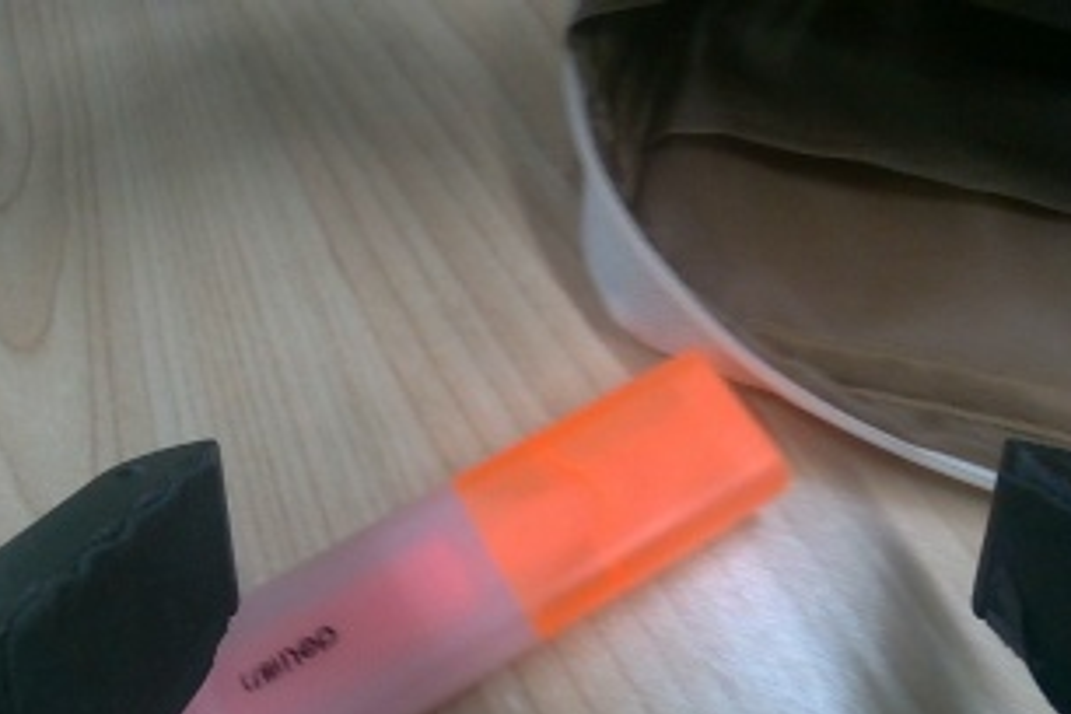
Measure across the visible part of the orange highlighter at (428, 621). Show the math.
True size: about 2.4 cm
Opposite edges: (372, 527), (468, 686)
Size in pixels = sqrt((468 - 372)^2 + (686 - 527)^2) = 186 px
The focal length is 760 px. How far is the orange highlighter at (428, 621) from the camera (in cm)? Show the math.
Depth = focal length * true size / size in pixels = 760 * 2.4 / 186 = 9.8 cm
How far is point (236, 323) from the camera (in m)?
0.136
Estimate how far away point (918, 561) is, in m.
0.108
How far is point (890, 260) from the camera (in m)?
0.121
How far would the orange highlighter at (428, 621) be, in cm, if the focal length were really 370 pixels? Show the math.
Depth = focal length * true size / size in pixels = 370 * 2.4 / 186 = 4.8 cm
